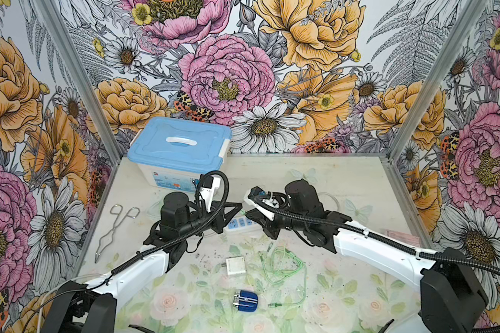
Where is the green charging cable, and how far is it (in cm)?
(279, 264), 92.8 cm
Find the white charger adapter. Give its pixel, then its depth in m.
(235, 265), 0.891 m
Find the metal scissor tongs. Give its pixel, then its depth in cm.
(117, 209), 106.6 cm
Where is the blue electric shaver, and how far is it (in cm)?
(244, 300), 82.3 cm
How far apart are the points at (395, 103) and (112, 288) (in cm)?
110.6
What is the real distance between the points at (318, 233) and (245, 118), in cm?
65.7
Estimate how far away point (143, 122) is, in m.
1.153
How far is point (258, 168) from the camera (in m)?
1.209
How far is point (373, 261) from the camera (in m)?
0.545
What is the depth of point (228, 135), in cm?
106.2
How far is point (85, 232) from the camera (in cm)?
105.0
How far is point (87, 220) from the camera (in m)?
1.055
